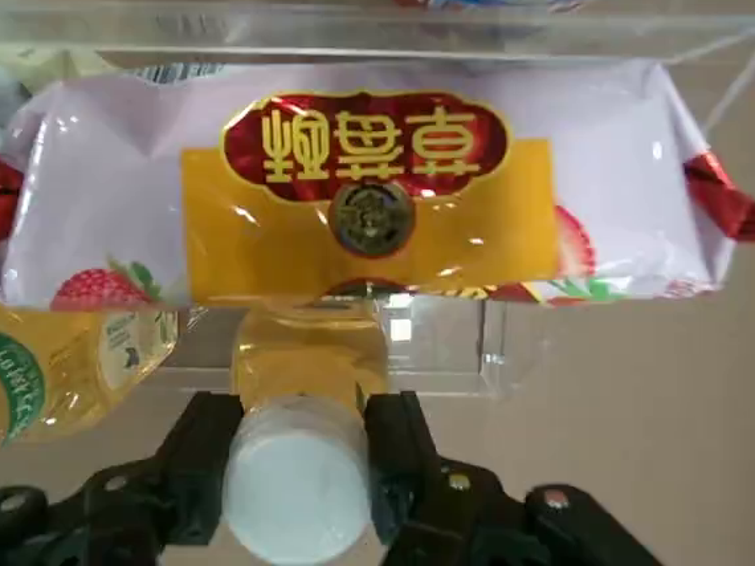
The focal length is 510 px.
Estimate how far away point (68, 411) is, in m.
0.195
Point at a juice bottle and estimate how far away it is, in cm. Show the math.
Pixel: (306, 428)
Opposite edges: (239, 426), (366, 437)
Size in the image = √((366 - 239)² + (437 - 426)²) = 127 px
Physical size ≈ 3.0 cm
Depth = focal length × physical size / size in the image = 510 × 3.0 / 127 = 12.0 cm
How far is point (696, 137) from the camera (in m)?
0.120
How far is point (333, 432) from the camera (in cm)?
11.4
